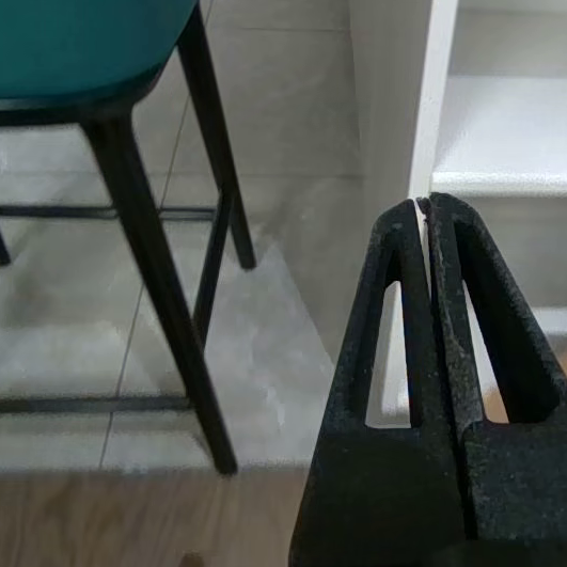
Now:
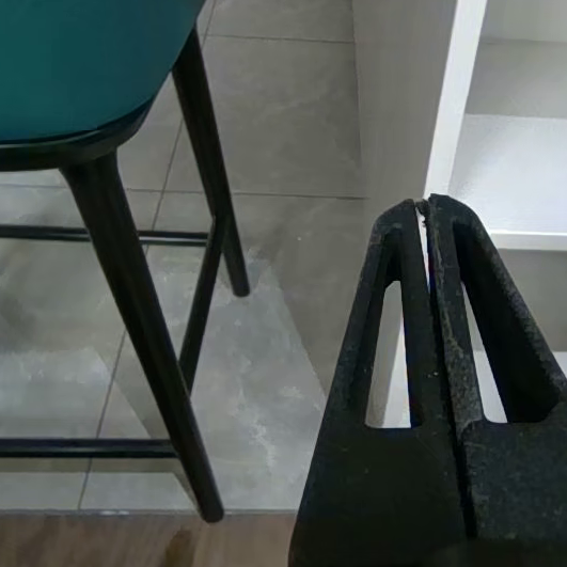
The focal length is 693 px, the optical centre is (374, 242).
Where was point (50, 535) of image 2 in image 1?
[74, 491]
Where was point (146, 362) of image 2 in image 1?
[165, 322]
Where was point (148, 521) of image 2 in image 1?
[167, 477]
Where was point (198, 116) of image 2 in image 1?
[204, 95]
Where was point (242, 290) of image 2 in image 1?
[249, 264]
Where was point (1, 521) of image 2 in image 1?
[28, 480]
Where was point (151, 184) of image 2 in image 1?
[158, 166]
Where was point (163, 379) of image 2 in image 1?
[179, 333]
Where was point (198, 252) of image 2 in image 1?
[205, 228]
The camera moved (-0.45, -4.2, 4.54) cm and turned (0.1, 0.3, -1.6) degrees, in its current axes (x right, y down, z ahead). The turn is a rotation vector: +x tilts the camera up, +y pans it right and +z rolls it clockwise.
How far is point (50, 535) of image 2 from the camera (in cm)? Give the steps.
Same point in image 1: (74, 491)
Lens distortion: small
Without the rotation = (74, 491) rotated by (-0.1, -0.3, 1.6) degrees = (63, 484)
Parallax in y = 484 - 535 = -51 px
Pixels from centre = 484 - 242 = 242 px
Depth = (focal length * move down - pixels from centre * move ahead) / parallax = (693 * (-4.2) - 242 * 4.54) / (-51) = (-2910.6 - 1098.68) / (-51) = -4009.28 / (-51) = 78.6 cm
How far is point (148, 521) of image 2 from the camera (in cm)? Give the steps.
Same point in image 1: (167, 477)
Lens distortion: small
Without the rotation = (167, 477) rotated by (-0.1, -0.3, 1.6) degrees = (156, 473)
Parallax in y = 473 - 521 = -48 px
Pixels from centre = 473 - 242 = 231 px
Depth = (focal length * move down - pixels from centre * move ahead) / parallax = (693 * (-4.2) - 231 * 4.54) / (-48) = (-2910.6 - 1048.74) / (-48) = -3959.34 / (-48) = 82.5 cm
